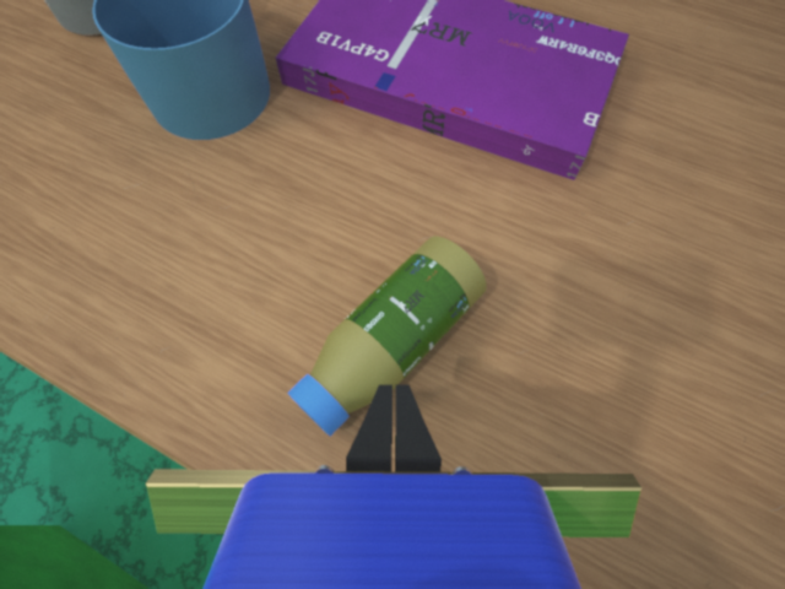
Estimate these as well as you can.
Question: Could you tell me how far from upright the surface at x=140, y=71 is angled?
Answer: 1 degree

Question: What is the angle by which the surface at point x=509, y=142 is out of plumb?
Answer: 0 degrees

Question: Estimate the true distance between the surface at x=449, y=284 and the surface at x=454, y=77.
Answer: 0.165 m

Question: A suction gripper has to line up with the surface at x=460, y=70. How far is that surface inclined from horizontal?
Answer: 0 degrees

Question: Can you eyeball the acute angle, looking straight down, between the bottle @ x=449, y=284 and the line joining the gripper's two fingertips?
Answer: 48 degrees

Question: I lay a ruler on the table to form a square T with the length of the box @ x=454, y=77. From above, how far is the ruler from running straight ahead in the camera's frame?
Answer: 24 degrees

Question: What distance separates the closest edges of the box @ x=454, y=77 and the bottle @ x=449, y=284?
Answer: 0.096 m

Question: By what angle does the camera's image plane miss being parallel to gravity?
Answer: 65 degrees

